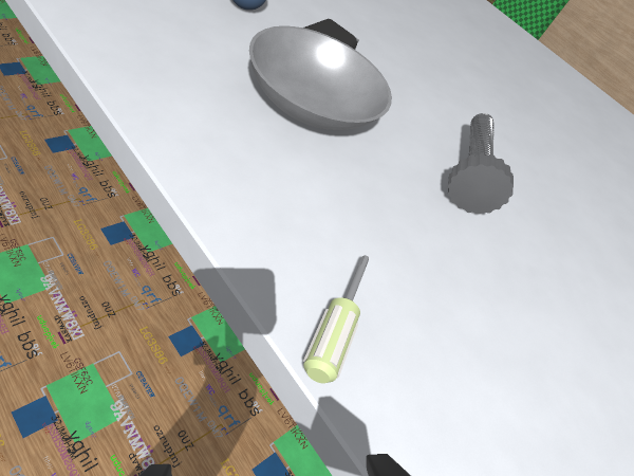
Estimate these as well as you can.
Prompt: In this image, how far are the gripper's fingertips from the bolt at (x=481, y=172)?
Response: The bolt at (x=481, y=172) is located 30.2 cm from the end effector's fingertips.

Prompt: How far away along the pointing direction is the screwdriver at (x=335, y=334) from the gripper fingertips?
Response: Measured along the approach axis, the fingertips are short of the screwdriver at (x=335, y=334) by 11.6 cm.

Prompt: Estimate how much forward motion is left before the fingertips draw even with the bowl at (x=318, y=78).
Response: In the pointing direction, the distance still to close between the jaws and the bowl at (x=318, y=78) is 32.4 cm.

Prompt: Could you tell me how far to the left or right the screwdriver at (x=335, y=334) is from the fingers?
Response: To line the gripper up with the screwdriver at (x=335, y=334), it needs to move 3.6 cm to the right.

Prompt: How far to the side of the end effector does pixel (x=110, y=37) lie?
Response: The lateral move that lines the hand up with pixel (x=110, y=37) is 12.5 cm to the left.

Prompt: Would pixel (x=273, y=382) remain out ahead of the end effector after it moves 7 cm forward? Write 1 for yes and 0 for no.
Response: 1

